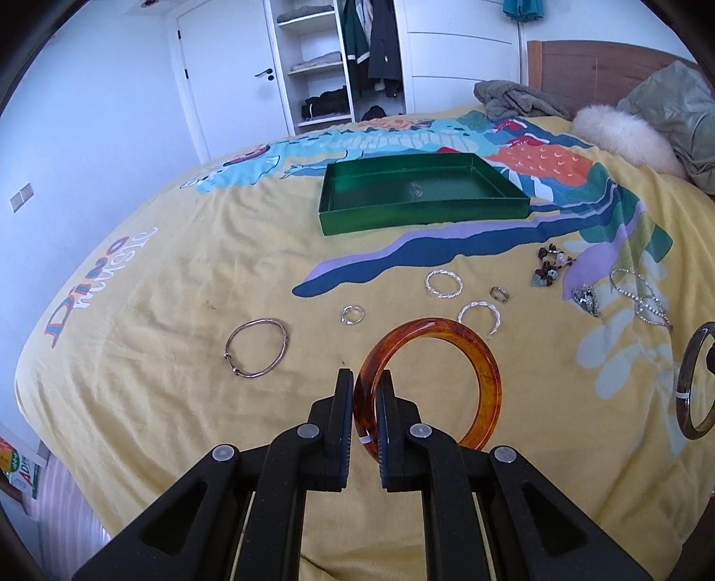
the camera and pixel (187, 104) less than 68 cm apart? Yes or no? no
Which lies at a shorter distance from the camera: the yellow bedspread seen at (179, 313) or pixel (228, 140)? yellow bedspread seen at (179, 313)
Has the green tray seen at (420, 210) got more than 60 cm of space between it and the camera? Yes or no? no
